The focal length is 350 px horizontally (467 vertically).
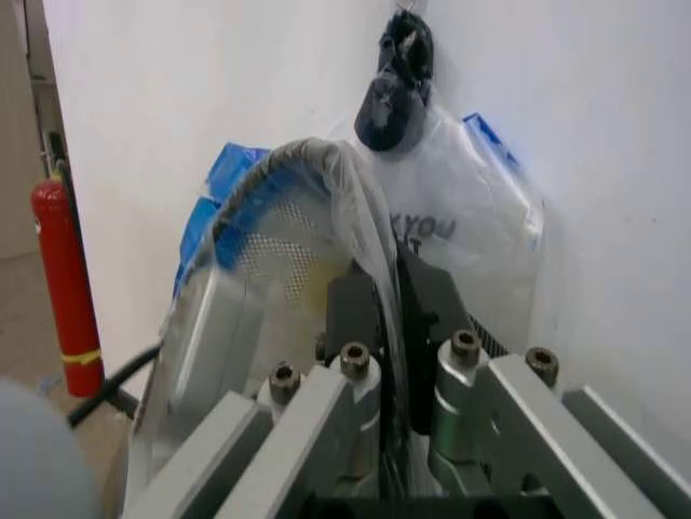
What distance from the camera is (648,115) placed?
0.997ft

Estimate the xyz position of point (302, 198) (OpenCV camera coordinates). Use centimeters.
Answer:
(-2.0, -2.3, 17.7)

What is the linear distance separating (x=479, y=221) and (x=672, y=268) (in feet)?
0.554

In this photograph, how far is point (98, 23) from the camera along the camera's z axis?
25.41 inches

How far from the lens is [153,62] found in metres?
0.588

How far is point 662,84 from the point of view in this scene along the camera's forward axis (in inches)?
11.67

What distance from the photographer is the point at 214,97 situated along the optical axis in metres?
0.539

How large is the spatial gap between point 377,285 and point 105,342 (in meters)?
0.958

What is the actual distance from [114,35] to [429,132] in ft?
1.966

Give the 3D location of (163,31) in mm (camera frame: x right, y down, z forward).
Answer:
(-290, -277, 564)

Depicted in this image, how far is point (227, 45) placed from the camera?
1.670ft

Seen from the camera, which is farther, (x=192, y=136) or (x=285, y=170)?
(x=192, y=136)

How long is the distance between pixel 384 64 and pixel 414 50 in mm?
32

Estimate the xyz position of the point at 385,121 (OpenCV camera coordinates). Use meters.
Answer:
(0.046, -0.110, 0.371)

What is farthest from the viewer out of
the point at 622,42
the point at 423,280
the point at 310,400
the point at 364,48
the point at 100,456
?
the point at 100,456

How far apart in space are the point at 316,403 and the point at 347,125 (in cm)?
39.1

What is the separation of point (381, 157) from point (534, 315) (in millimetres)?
210

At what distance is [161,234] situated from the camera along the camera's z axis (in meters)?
0.664

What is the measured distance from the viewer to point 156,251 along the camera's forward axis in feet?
2.240

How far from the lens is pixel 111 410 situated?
87.4 cm

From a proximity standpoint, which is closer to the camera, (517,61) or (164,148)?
(517,61)

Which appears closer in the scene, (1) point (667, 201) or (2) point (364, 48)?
(1) point (667, 201)

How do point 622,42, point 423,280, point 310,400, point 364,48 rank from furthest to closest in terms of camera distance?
point 364,48 > point 622,42 > point 423,280 > point 310,400
